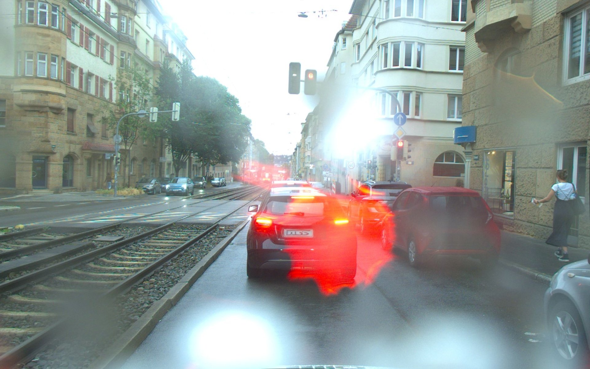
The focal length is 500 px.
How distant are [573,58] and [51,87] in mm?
31890

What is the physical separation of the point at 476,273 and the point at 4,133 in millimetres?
29591

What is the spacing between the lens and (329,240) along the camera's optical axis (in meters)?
7.53

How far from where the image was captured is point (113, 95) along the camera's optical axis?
4599 centimetres

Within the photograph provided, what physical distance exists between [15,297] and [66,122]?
33.2 m

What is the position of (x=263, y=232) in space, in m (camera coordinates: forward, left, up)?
(7.60, 0.56, -0.75)

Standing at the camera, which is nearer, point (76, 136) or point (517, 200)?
point (517, 200)

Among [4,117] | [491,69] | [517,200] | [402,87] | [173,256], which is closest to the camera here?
[173,256]

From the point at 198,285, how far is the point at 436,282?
3652 millimetres

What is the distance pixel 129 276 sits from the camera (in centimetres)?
852

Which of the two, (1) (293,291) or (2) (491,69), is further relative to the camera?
(2) (491,69)

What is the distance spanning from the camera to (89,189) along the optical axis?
41.3 meters

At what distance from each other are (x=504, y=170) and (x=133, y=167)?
147 feet

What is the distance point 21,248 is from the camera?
11.6 meters

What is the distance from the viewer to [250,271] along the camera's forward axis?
25.5 ft

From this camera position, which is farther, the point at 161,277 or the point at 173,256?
the point at 173,256

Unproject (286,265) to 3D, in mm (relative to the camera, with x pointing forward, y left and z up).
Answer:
(7513, 201, -1211)

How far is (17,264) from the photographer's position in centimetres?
839

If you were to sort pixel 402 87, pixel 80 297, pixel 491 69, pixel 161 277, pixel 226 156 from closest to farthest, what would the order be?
pixel 80 297 → pixel 161 277 → pixel 491 69 → pixel 402 87 → pixel 226 156

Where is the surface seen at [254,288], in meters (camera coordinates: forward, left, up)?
(7.34, 0.66, -1.51)

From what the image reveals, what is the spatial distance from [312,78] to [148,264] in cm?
1398

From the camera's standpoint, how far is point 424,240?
29.6 ft

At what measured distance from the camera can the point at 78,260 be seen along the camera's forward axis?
907 cm
